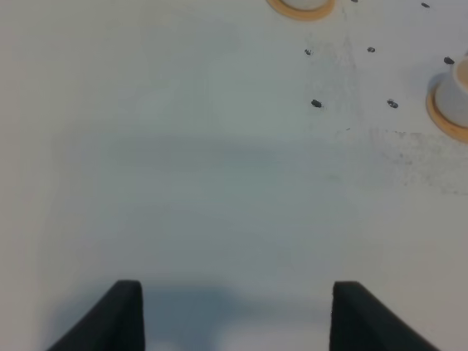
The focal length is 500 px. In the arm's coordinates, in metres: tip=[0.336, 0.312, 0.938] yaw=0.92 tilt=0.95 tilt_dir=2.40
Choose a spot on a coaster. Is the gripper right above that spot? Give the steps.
Coaster: pixel (320, 12)
Spot straight below the gripper: below the picture
Gap right in the picture ≈ 0.114 m
Gap up in the picture ≈ 0.343 m
Picture right, in the arm's axes = (cos(yaw), sin(yaw)) = (cos(0.92), sin(0.92)) = (0.606, 0.796)
Picture up, in the arm's axes = (-sin(yaw), cos(yaw)) = (-0.796, 0.606)
Move = gap right × picture right + gap up × picture up = 0.114 × (0.606, 0.796) + 0.343 × (-0.796, 0.606) = (-0.204, 0.299) m
New position = tip + move = (0.336, 0.312) + (-0.204, 0.299) = (0.132, 0.611) m
Length of the move = √((-0.204)² + 0.299²) = 0.362 m
Lined up (within 0.02 m)? 0.362 ≥ 0.02, so no
